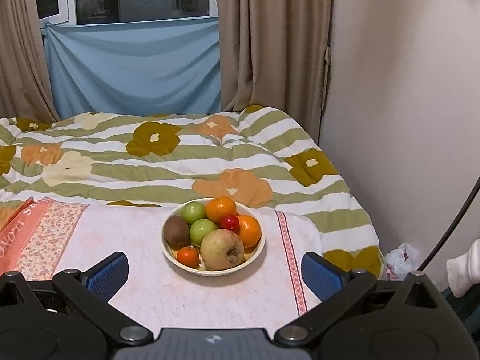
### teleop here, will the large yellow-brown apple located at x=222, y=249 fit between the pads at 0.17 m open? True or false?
true

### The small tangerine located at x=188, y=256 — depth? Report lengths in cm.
45.4 cm

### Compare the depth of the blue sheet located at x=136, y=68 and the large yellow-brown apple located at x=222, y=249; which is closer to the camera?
the large yellow-brown apple

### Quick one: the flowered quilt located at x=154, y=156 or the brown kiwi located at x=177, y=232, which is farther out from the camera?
the flowered quilt

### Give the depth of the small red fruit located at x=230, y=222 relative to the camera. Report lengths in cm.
47.0 cm

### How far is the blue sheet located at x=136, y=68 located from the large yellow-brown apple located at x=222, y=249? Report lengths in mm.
1464 mm

